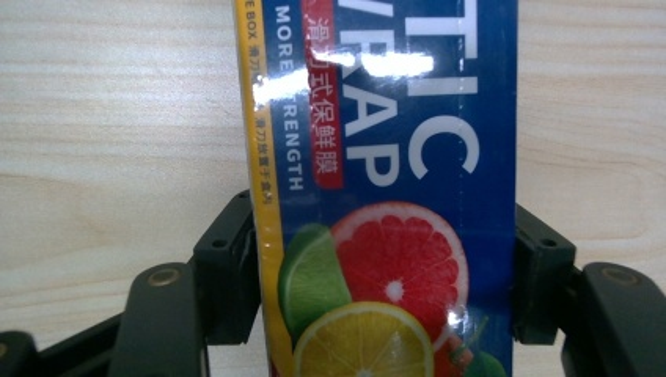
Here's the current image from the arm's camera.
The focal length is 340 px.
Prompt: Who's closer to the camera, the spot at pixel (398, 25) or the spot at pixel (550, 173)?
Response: the spot at pixel (398, 25)

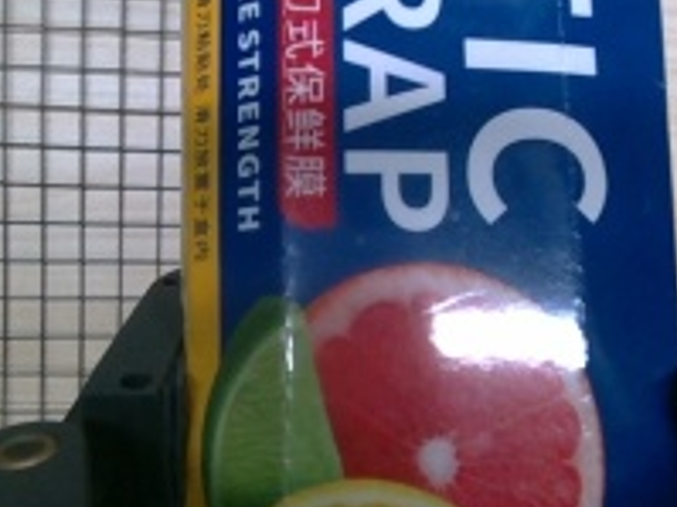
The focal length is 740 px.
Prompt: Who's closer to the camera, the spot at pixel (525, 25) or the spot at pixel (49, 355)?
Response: the spot at pixel (525, 25)

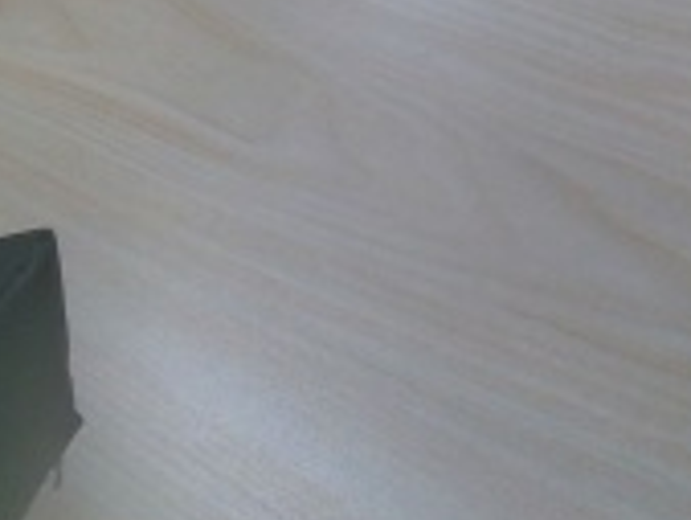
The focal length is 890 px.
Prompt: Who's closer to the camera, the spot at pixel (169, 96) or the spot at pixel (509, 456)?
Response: the spot at pixel (509, 456)

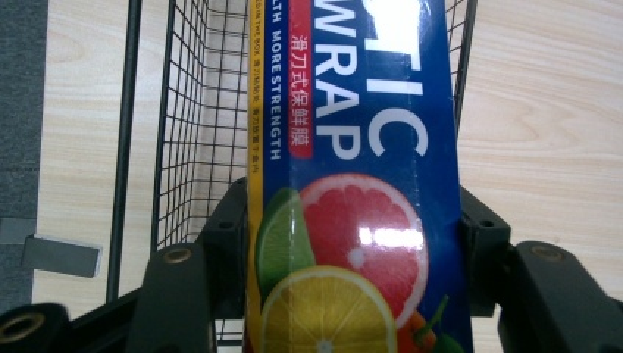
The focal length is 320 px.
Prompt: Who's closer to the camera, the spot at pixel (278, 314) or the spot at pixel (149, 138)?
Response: the spot at pixel (278, 314)

